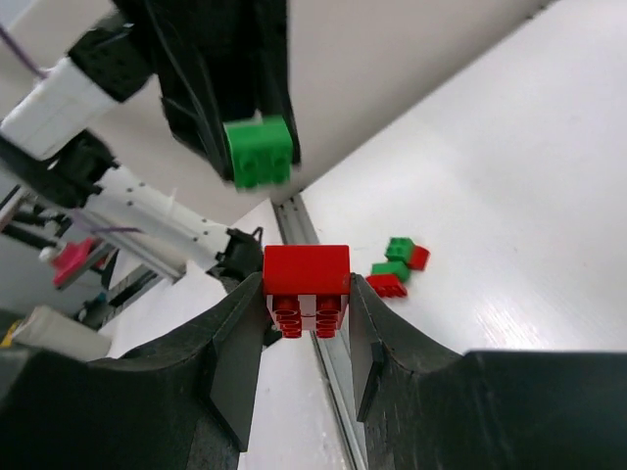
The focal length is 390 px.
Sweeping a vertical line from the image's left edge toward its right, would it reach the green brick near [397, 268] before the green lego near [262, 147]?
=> no
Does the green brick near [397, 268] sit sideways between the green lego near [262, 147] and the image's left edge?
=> no
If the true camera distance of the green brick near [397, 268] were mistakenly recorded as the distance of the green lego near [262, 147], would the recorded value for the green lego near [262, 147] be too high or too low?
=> too high
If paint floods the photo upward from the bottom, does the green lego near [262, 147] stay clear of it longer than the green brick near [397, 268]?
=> yes
